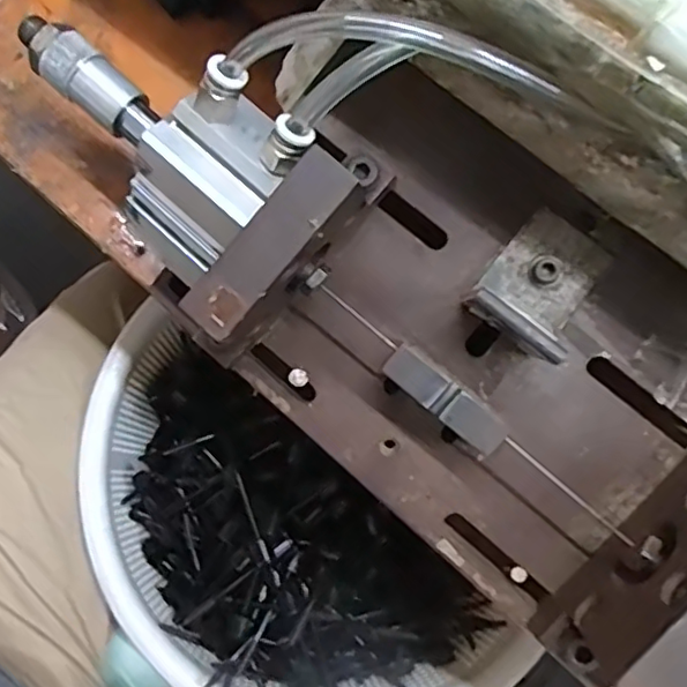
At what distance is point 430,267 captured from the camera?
281 millimetres

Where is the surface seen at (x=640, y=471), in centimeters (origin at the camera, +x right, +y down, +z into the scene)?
(11.4, 4.9, 27.7)

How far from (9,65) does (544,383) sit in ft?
0.986

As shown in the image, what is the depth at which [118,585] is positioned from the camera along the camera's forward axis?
44.6cm

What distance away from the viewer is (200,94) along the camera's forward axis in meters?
0.223

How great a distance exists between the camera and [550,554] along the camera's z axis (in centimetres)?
28.2

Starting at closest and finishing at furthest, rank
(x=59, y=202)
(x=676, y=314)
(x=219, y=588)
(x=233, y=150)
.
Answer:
1. (x=233, y=150)
2. (x=676, y=314)
3. (x=59, y=202)
4. (x=219, y=588)

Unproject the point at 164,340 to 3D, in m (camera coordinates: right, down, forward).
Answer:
(-0.140, -0.003, 0.503)

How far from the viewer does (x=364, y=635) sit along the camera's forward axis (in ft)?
1.506

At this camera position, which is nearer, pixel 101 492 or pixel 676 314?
pixel 676 314

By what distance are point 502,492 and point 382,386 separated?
0.209ft

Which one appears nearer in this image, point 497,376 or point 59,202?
point 497,376

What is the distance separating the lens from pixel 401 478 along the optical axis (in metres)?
0.284

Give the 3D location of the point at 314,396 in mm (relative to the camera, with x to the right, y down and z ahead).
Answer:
(-13, 23, 287)

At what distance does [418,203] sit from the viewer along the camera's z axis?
0.927 ft

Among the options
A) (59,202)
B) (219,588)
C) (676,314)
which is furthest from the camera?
(219,588)

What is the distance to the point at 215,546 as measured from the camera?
466mm

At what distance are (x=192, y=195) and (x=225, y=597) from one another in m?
0.313

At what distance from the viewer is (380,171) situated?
260mm

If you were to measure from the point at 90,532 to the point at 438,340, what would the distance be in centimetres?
29.8

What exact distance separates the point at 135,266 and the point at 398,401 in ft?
0.462

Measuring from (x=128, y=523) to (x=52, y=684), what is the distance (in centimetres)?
13.0

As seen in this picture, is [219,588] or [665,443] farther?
[219,588]
